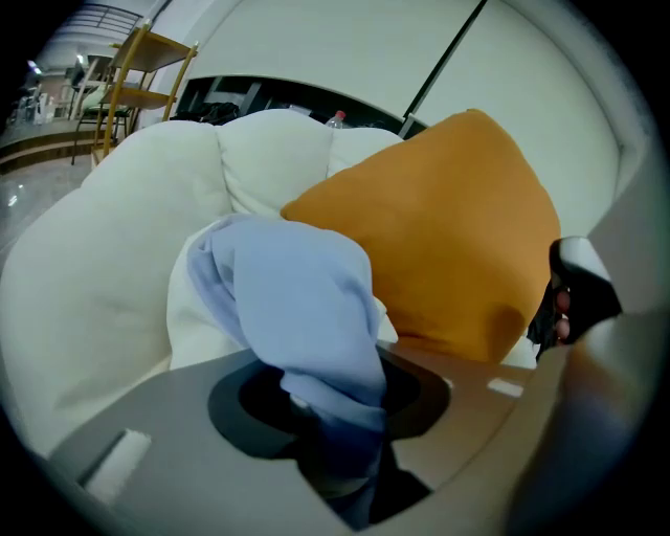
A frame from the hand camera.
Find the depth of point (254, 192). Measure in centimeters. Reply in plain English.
Measured from the camera, point (254, 192) is 22.5 cm away.
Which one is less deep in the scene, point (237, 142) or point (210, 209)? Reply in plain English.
The nearer to the camera, of point (237, 142) and point (210, 209), is point (210, 209).
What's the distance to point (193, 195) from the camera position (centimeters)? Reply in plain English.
The range from the camera to point (193, 195) is 16.1 cm.
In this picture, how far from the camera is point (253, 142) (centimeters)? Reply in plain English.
In this image, the depth of point (253, 142) is roughly 22.2 cm.
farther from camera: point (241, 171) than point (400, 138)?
Nope.
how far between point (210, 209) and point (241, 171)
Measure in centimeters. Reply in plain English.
From point (210, 209) to point (241, 171) it is 9.1 cm.
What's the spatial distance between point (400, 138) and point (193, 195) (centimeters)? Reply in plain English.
The straight-line distance between point (400, 138) and point (193, 195) is 46.1 cm.
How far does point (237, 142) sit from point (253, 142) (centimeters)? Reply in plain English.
From point (253, 142) to point (237, 142) it is 3.0 cm.
